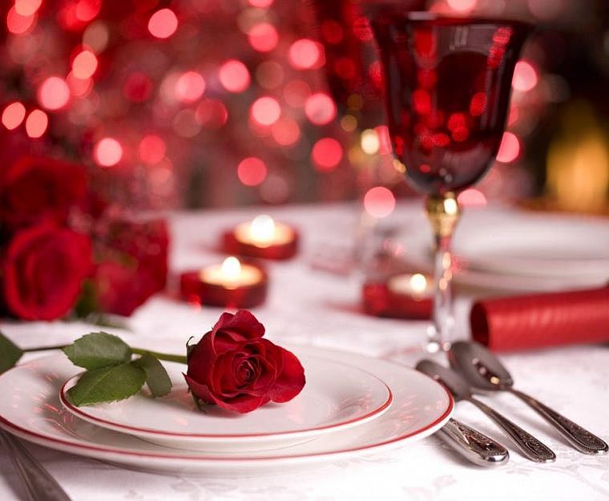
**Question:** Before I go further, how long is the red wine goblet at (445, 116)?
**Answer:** Approx. 22.6 centimeters.

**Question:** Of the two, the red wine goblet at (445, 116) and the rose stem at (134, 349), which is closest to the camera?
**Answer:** The rose stem.

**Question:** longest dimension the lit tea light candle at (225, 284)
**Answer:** Approx. 7.0 centimeters.

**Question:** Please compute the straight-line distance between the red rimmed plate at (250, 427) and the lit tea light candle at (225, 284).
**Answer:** Approx. 40.3 centimeters.

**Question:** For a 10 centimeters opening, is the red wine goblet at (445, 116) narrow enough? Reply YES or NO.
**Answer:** YES.

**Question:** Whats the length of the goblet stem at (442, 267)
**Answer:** Approx. 11.0 centimeters.

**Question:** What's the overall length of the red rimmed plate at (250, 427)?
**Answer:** Approx. 17.0 centimeters.

